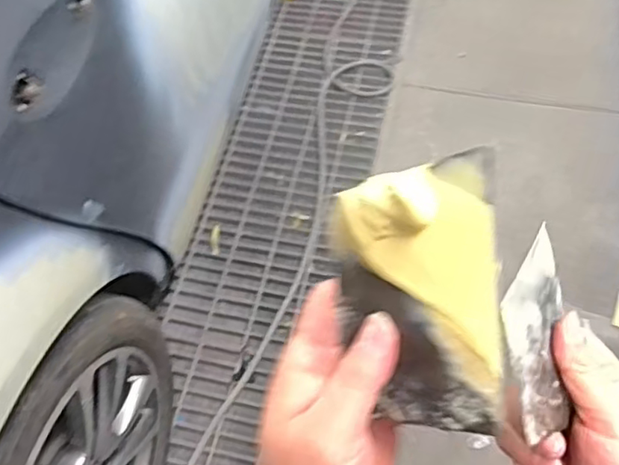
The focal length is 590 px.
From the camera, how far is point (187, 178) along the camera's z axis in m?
1.178

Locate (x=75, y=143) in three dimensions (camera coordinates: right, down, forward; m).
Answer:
(-0.315, -0.120, 0.799)

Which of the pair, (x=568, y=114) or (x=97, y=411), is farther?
(x=568, y=114)

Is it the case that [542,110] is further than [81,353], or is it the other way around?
[542,110]

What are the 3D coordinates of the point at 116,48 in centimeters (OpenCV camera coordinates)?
(-28.3, -26.9, 86.8)

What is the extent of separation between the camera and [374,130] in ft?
5.927

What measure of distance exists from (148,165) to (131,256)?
15.5cm

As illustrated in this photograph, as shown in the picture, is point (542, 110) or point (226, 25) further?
point (542, 110)

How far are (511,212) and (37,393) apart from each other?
1224 millimetres

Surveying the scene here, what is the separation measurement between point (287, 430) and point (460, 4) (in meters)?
1.983

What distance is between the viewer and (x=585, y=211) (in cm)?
156.1

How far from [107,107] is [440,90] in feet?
4.008

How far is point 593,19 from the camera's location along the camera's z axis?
6.064 feet

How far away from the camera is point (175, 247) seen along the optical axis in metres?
1.198

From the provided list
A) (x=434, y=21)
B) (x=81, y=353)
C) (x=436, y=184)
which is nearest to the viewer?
(x=436, y=184)

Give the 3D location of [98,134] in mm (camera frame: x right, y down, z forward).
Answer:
(-297, -138, 838)

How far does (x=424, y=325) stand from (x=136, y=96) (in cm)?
77.7

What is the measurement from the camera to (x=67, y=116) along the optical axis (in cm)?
78.3

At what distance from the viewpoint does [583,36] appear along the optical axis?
1822mm

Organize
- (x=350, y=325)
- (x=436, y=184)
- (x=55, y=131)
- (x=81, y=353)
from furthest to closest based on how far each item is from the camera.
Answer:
(x=81, y=353) > (x=55, y=131) > (x=350, y=325) > (x=436, y=184)

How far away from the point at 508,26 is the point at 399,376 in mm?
1897

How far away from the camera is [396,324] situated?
0.870 ft

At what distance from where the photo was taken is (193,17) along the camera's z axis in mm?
1077
